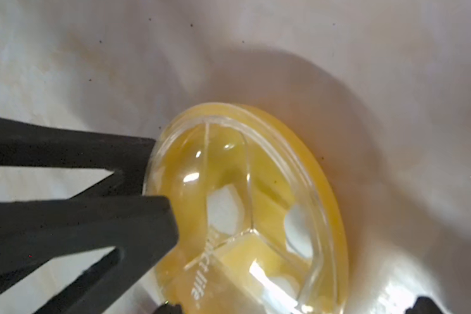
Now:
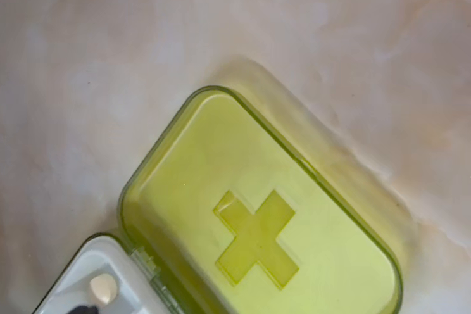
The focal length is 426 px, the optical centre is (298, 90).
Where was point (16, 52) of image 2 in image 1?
out of view
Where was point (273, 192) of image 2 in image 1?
out of view
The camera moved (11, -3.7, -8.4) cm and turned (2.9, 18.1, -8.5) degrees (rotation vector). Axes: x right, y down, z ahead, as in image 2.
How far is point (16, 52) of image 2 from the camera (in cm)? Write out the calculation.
Match in image 1: out of view, so can't triangulate
Estimated depth ≈ 20.2 cm
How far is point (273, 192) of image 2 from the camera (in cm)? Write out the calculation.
Match in image 1: out of view, so can't triangulate
Estimated depth ≈ 16.0 cm
